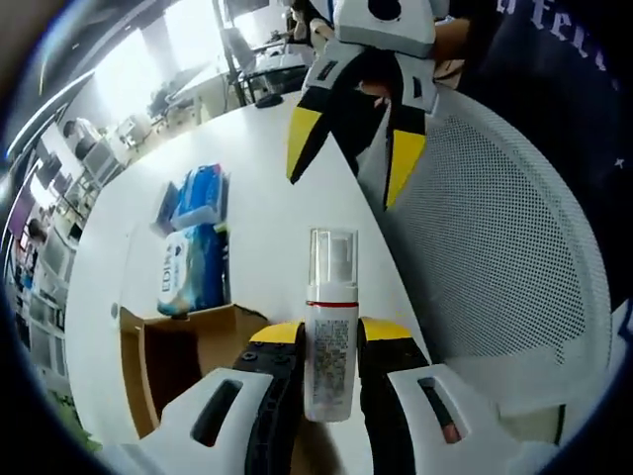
* **the pump bottle near 330,341 or the point at 471,270 in front:** the pump bottle near 330,341
* **sensor-to-point at 195,340 distance:** 235mm
* **Distance (the point at 431,241, the pump bottle near 330,341):** 206mm
* **the point at 196,112 ↔ the point at 284,110 distance:** 1989mm
* **the point at 419,338 distance from viewpoint:** 217mm
* **straight-line distance the point at 195,340 to the point at 471,270:** 381mm
* **line length the point at 419,338 to the point at 294,367:** 217mm
